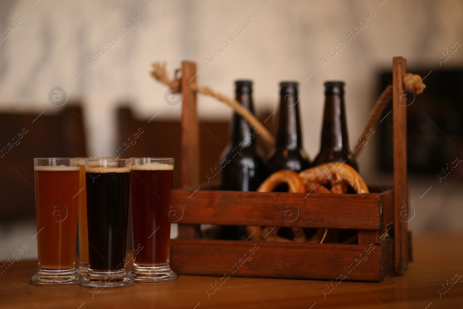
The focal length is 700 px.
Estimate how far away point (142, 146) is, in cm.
132.6
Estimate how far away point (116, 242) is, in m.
0.811
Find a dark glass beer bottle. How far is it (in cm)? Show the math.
Pixel: (242, 157)
Opposite edges: (236, 239), (246, 80)
Size in the image = √((246 - 236)² + (239 - 80)²) = 159 px
Actual size ≈ 22.7 cm
Distance from the camera = focal length · actual size / size in the image = 700 · 22.7 / 159 = 99.9 cm
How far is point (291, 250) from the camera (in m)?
0.851
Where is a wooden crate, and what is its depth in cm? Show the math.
Pixel: (302, 212)
Opposite edges: (178, 212), (405, 222)
Size in the image = √((405 - 178)² + (222 - 212)²) = 227 px
Actual size ≈ 28.2 cm
Distance from the camera = focal length · actual size / size in the image = 700 · 28.2 / 227 = 87.0 cm
